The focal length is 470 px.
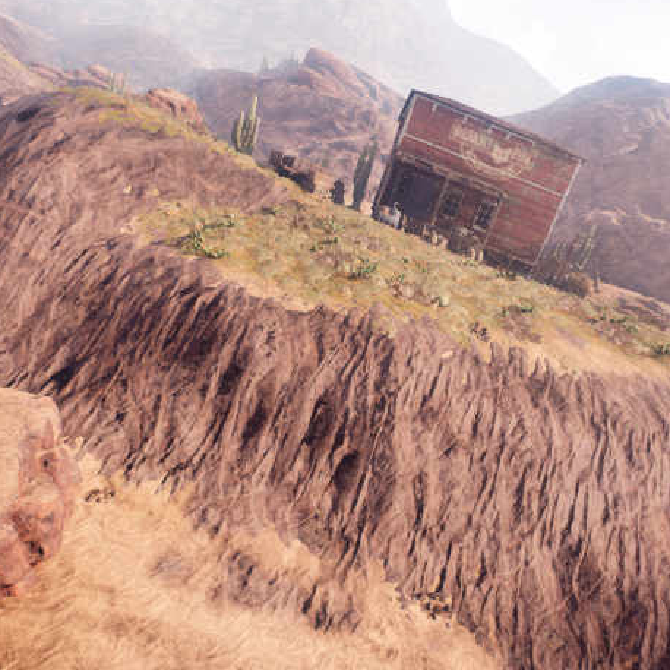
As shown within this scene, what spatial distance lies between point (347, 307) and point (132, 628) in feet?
28.4

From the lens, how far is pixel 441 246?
2452cm

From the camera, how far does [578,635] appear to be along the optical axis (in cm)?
951

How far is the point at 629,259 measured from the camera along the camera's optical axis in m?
37.6

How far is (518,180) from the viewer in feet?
86.0

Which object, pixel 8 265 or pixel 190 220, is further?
pixel 190 220

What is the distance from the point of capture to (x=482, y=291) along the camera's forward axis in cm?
1689

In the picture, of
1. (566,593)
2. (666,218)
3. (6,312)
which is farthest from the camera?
(666,218)

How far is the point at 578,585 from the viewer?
33.1 feet

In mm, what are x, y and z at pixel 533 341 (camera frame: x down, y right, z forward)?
(212, 5957, 13595)

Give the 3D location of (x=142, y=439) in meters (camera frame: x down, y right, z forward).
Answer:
(2.52, -4.55, 11.45)

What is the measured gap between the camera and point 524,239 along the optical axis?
26952 millimetres

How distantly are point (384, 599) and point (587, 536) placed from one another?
512cm

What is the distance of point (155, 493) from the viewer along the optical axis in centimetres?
1070

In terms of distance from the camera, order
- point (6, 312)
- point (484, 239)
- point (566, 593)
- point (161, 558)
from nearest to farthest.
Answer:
point (161, 558), point (566, 593), point (6, 312), point (484, 239)

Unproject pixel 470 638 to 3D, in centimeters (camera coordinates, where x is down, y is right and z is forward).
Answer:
(623, 279, 916)

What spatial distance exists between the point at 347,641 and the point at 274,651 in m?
1.44

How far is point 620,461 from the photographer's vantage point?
37.3 feet

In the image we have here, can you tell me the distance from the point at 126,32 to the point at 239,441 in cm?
8447

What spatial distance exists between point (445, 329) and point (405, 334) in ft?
4.05

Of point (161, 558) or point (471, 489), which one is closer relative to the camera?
point (161, 558)

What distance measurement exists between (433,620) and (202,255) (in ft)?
37.8

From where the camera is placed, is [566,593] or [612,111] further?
[612,111]
